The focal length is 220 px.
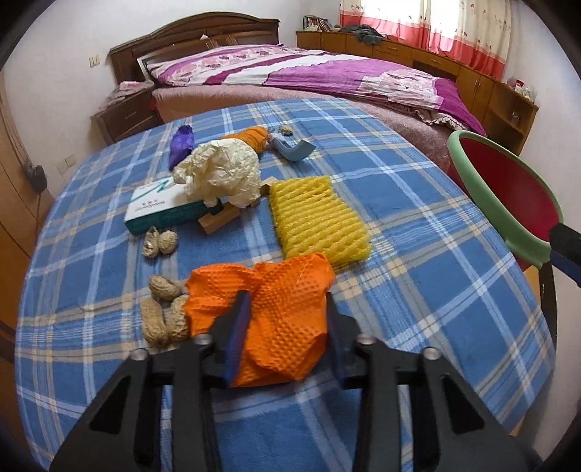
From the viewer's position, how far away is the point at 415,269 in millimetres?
141

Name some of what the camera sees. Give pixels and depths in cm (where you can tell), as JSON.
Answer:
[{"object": "crumpled orange net", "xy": [276, 309]}, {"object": "yellow net", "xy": [316, 217]}, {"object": "blue plaid table", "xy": [418, 253], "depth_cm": 14.9}]

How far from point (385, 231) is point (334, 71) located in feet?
2.813

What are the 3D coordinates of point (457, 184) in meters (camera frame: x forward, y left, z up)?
(0.215, -0.213, 0.069)

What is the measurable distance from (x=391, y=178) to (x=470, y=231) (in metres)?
0.098

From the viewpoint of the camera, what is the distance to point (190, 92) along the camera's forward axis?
0.975 meters

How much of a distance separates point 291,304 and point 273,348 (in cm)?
2.3

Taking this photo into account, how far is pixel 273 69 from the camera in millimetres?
869

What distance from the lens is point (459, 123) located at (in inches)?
18.25

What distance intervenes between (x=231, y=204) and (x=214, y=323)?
10.5cm

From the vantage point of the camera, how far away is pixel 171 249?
0.500 feet

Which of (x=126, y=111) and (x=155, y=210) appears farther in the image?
(x=126, y=111)

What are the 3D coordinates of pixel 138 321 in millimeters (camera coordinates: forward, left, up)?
(119, 102, -55)

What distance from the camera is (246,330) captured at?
98 millimetres

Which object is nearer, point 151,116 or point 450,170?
point 450,170

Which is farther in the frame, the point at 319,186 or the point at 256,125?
the point at 256,125

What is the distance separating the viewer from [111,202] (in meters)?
0.200

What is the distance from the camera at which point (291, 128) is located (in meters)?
0.266
